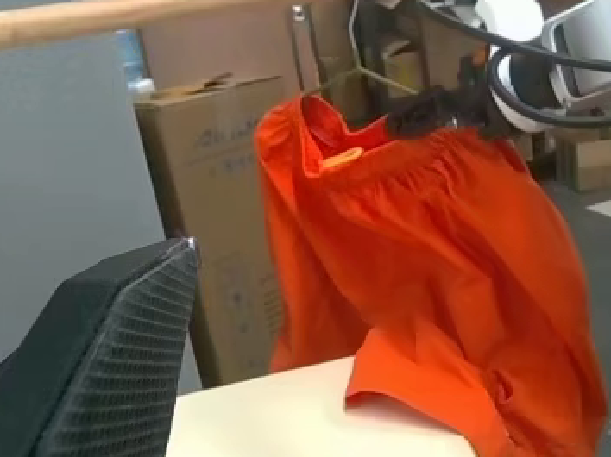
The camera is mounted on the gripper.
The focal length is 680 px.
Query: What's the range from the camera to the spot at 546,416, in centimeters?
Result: Roughly 46.8 centimeters
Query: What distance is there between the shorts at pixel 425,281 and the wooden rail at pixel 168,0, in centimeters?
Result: Roughly 27.1 centimeters
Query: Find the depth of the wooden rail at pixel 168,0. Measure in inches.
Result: Roughly 19.1 inches
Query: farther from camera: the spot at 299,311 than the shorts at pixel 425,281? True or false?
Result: True
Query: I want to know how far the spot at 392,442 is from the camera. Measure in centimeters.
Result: Roughly 44.0 centimeters
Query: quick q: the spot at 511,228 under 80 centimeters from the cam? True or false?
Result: True
